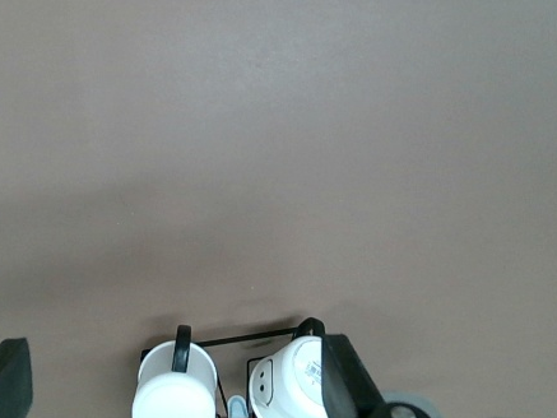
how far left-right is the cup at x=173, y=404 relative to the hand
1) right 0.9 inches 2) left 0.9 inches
2
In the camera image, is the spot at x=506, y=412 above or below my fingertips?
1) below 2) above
1
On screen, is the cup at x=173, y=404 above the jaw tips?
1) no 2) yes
1
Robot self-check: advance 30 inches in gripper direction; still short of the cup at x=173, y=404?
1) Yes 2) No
2
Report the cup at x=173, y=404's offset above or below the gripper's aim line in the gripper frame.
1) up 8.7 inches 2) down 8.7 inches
2
